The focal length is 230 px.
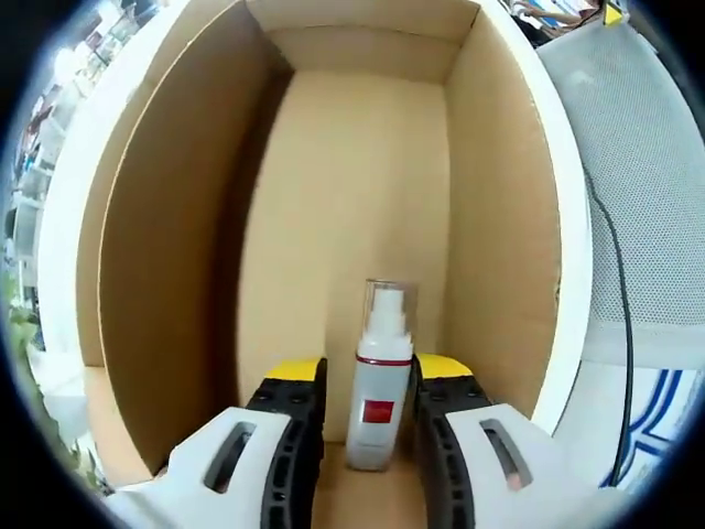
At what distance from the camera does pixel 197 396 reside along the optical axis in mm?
99

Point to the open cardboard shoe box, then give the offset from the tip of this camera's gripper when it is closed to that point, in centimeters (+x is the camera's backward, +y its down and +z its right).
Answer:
[353,198], offset (-1.4, -8.5, -0.3)

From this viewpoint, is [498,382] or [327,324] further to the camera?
[327,324]

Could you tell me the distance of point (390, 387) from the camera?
8.7cm

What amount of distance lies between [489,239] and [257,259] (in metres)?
0.128

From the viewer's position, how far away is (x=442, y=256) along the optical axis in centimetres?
13.8

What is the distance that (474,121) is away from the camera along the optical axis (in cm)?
10.5

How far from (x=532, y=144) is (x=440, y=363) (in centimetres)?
9.6

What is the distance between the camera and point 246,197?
0.445 ft

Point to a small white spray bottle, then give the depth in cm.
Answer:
(380,380), 8.9 cm

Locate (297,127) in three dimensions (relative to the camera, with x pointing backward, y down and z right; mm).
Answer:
(-141, -90, -45)

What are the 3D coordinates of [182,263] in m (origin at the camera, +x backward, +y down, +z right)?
(-0.095, 0.004, -0.095)

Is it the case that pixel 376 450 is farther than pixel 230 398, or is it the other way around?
pixel 230 398

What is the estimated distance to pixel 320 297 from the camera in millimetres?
133

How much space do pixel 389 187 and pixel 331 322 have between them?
0.290 ft

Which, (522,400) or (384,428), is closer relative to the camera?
(522,400)

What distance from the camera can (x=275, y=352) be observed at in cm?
12.9

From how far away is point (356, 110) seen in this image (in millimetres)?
144

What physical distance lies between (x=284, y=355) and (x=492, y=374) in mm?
115
